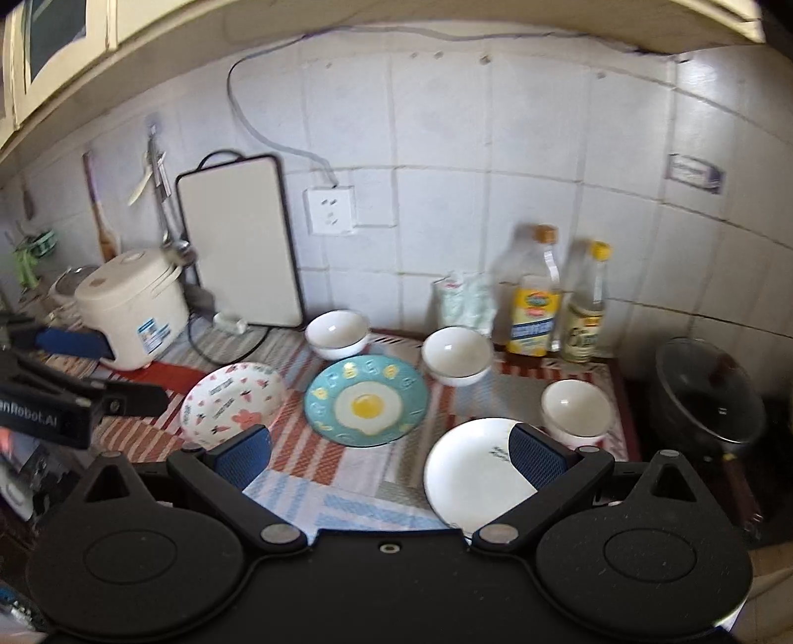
Question: How broad is the plate located at x=365, y=401?
Answer: 7.7 inches.

Question: What's the camera's distance to the plate located at x=365, y=401?
Answer: 23.7 inches.

